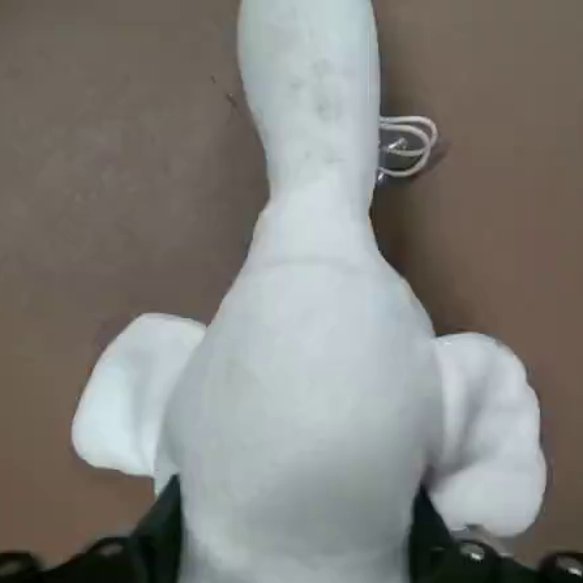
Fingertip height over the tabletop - 0.04 m
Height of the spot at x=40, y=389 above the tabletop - 0.00 m
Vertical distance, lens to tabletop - 0.20 m
